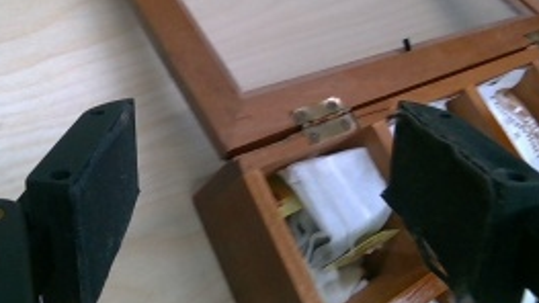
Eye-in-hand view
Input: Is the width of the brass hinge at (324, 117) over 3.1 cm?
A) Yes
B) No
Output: B)
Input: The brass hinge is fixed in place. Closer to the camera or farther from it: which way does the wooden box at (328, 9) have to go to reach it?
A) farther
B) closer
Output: B)
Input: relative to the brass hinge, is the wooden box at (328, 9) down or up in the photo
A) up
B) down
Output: A)
